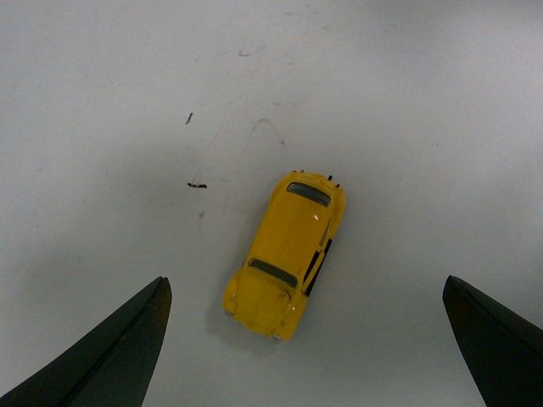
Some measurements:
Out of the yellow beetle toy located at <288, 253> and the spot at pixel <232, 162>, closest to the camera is the yellow beetle toy located at <288, 253>.
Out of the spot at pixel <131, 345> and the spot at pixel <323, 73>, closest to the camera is the spot at pixel <131, 345>.
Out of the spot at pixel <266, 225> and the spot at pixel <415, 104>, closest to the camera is the spot at pixel <266, 225>.
